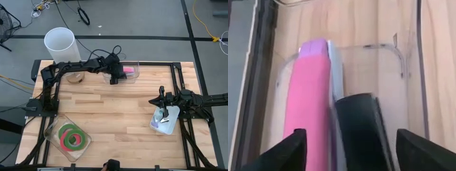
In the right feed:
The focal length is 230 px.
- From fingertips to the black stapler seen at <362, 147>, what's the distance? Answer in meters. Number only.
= 0.050
